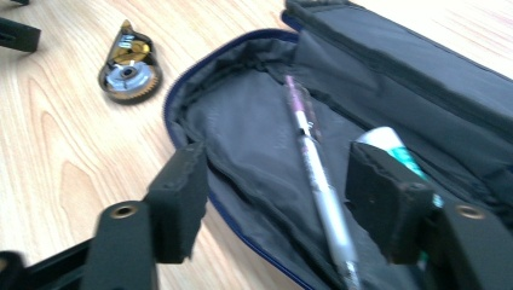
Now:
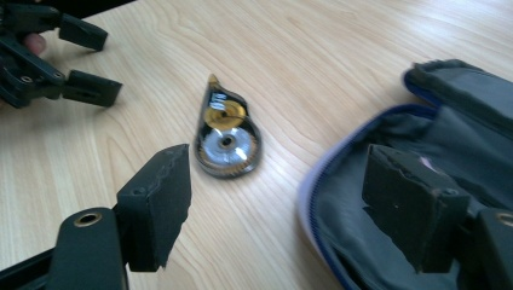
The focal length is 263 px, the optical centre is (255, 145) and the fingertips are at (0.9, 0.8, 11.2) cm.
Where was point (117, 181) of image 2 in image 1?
[35, 112]
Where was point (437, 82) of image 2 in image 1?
[300, 11]
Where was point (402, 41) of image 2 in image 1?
out of view
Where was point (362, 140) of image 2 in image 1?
[232, 61]
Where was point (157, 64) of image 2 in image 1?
[81, 15]
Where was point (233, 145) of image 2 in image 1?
[134, 75]
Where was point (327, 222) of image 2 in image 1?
[195, 125]
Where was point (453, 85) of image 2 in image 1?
[315, 14]
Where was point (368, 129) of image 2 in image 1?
[236, 51]
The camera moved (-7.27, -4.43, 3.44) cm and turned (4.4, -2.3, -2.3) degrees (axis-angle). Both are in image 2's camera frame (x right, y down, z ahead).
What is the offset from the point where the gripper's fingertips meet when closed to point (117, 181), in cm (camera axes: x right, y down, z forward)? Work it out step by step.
Same point in image 1: (35, 112)
Lens distortion: small
With the camera's turn undone = (35, 112) rotated by (-4.4, 2.3, 2.3) degrees = (55, 125)
Disparity in x = 55 - 117 = -62 px
Pixels from centre = 55 - 255 = -200 px
Depth = (focal length * move right - pixels from centre * move ahead) / disparity = (263 * (-7.27) - (-200) * 3.44) / (-62) = (-1912.01 - (-688)) / (-62) = -1224.01 / (-62) = 19.7 cm
Right of the camera = (x - centre x) * depth / focal length = (117 - 255) * 19.7 / 263 = -10.3 cm
Down from the camera = (y - centre y) * depth / focal length = (181 - 145) * 19.7 / 263 = 2.7 cm
From the fingertips = (right, down, depth) - fingertips = (-10.3, 2.7, 19.7) - (0.9, 0.8, 11.2) = (-11.2, 1.9, 8.5) cm
Is that point where the fingertips would close? no
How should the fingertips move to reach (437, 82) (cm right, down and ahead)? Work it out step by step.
Same point in image 1: (300, 11)
Lens distortion: small
With the camera's turn undone = (300, 11) rotated by (-4.4, 2.3, 2.3) degrees = (314, 37)
Disparity in x = 314 - 437 = -123 px
Pixels from centre = 314 - 255 = 59 px
Depth = (focal length * move right - pixels from centre * move ahead) / disparity = (263 * (-7.27) - 59 * 3.44) / (-123) = (-1912.01 - 202.96) / (-123) = -2114.97 / (-123) = 17.2 cm
Right of the camera = (x - centre x) * depth / focal length = (437 - 255) * 17.2 / 263 = 11.9 cm
Down from the camera = (y - centre y) * depth / focal length = (82 - 145) * 17.2 / 263 = -4.1 cm
From the fingertips = (right, down, depth) - fingertips = (11.9, -4.1, 17.2) - (0.9, 0.8, 11.2) = (11.0, -4.9, 6.0) cm
Is that point where the fingertips would close? no
